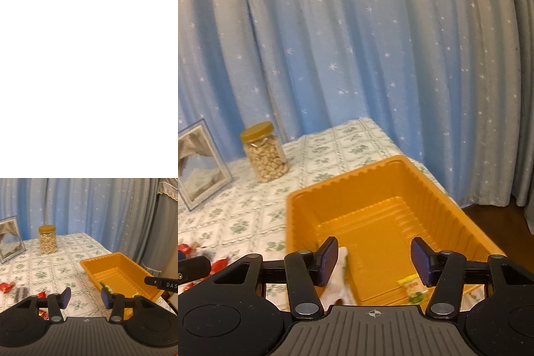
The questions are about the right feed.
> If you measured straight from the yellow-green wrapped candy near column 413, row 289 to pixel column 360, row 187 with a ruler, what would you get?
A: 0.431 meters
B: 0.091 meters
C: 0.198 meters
C
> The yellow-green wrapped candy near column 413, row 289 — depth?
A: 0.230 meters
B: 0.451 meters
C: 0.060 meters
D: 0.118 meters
A
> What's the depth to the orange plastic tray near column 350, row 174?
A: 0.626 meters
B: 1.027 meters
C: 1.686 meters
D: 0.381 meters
D
